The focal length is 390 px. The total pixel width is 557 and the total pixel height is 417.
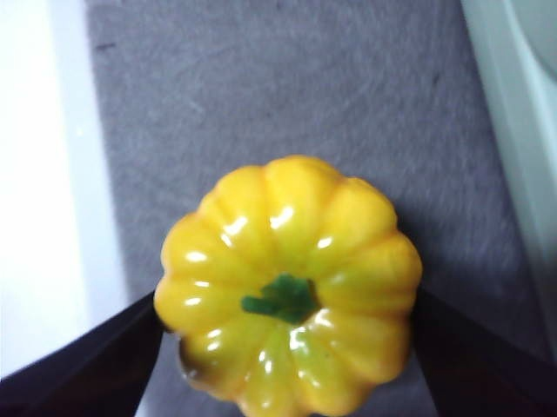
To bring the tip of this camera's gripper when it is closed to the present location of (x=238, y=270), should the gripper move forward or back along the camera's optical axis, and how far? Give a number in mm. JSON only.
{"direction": "back", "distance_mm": 27}

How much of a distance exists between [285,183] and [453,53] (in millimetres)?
104

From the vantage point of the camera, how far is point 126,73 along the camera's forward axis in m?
0.173

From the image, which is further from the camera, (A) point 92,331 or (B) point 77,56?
(B) point 77,56

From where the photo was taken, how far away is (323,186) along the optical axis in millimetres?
101

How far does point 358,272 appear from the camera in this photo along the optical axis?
0.095 m

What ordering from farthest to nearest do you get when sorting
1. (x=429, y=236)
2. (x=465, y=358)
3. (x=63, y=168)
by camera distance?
(x=63, y=168) > (x=429, y=236) > (x=465, y=358)

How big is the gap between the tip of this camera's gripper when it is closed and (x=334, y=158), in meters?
0.063

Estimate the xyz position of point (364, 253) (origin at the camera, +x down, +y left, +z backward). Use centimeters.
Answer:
(1.1, -1.9, -9.7)

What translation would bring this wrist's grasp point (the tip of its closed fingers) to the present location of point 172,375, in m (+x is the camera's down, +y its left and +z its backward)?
(0.037, 0.046, -0.033)

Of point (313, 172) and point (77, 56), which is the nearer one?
point (313, 172)

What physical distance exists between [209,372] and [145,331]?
23 millimetres

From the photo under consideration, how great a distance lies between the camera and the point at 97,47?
17.6 cm

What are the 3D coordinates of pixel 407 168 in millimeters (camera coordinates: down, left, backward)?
(-15, -48, -155)

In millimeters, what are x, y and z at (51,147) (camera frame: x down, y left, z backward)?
(-26, 103, -173)

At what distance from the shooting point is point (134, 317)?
3.99 inches

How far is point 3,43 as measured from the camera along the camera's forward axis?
182 mm

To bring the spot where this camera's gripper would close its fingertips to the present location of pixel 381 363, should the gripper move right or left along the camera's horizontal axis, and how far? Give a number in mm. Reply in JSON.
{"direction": "right", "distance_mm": 22}

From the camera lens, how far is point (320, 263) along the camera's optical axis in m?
0.096

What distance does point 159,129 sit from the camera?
6.62 inches

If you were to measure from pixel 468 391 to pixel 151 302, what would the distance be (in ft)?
0.269

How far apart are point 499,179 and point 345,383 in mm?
103

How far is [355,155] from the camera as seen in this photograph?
0.157m

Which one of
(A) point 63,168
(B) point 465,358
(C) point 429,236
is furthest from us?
(A) point 63,168

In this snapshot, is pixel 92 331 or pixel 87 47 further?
pixel 87 47

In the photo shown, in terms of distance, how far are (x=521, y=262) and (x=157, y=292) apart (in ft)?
0.421
